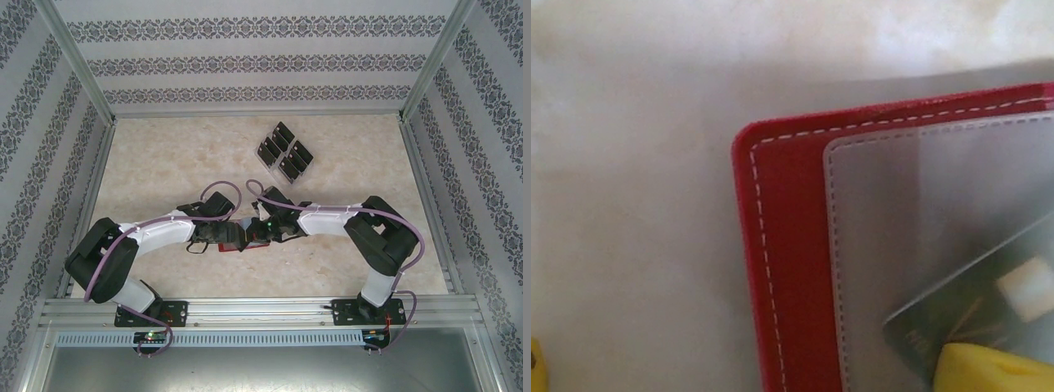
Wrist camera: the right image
how much do we translate the arm in the plane at right angles to the fingers to target the red card holder at [789, 259]
(Unit: cm) right by 1 cm and up by 2 cm
